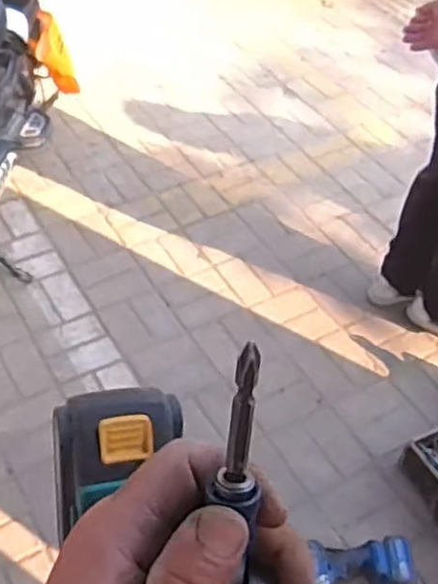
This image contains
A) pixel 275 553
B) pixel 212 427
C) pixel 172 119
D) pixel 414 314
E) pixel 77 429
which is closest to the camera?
pixel 275 553

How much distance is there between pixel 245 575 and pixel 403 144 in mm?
2389

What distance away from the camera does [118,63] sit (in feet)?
8.978

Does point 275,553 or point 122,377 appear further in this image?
point 122,377

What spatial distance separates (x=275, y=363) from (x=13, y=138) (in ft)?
3.338

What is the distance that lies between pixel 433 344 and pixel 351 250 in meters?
0.394

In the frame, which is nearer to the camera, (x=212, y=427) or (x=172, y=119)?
(x=212, y=427)

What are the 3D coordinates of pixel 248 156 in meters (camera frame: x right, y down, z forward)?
(0.096, -0.457, 2.407)

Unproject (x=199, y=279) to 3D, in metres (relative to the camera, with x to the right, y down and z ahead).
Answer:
(-0.059, -0.035, 2.050)

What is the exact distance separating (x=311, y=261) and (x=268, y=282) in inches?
7.11

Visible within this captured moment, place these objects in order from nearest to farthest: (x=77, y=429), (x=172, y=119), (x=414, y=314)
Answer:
(x=77, y=429) < (x=414, y=314) < (x=172, y=119)

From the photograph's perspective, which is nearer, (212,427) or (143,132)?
(212,427)

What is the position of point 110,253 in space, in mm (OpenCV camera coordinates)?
(-326, -112, 2085)

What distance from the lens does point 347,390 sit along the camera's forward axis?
71.65 inches

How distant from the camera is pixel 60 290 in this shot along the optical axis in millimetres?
1977

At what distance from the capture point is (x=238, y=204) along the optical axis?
2290 mm

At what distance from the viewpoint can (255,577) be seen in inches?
9.46

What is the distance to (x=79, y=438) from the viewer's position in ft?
1.229

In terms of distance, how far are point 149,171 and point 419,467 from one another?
4.310ft

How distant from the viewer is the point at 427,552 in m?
1.479

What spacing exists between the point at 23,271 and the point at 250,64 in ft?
4.389

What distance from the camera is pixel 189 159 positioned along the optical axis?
2.421 meters

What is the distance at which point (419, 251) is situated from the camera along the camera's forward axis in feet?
6.002
